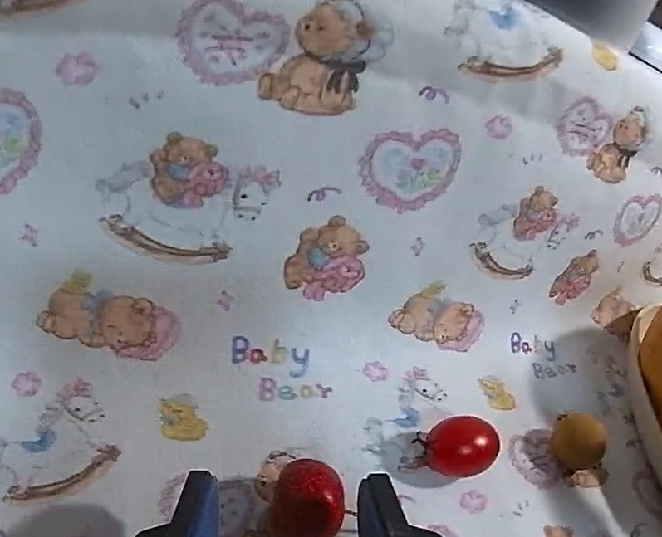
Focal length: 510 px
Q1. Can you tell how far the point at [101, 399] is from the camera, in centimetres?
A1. It's about 15.7 cm away.

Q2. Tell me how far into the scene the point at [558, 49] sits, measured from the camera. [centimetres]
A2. It's roughly 15.1 cm from the lens.

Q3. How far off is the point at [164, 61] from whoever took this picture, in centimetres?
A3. 12.0 cm or so.

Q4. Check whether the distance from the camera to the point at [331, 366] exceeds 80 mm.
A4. Yes.

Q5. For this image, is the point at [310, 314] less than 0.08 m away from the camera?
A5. No.

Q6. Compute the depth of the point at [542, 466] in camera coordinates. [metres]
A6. 0.184 m or so.

